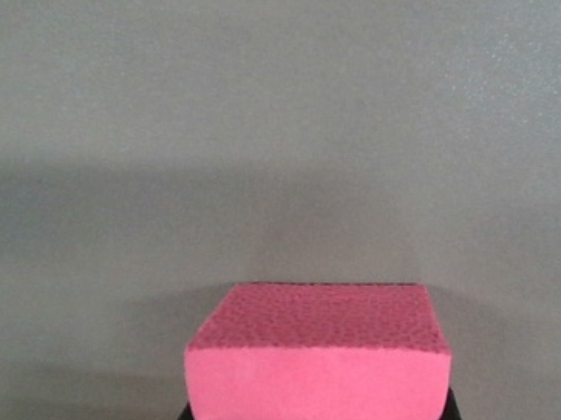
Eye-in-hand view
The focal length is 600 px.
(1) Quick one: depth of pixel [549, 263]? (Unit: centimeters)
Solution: Somewhere near 18.3 centimeters.
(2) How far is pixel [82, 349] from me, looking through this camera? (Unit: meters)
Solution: 0.205 meters from the camera.
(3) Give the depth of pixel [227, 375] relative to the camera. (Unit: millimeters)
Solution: 135 millimeters.
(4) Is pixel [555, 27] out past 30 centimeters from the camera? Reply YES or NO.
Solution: NO
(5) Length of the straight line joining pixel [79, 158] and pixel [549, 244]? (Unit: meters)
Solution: They're about 0.152 meters apart.
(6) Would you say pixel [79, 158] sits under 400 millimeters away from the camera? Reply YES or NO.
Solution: YES
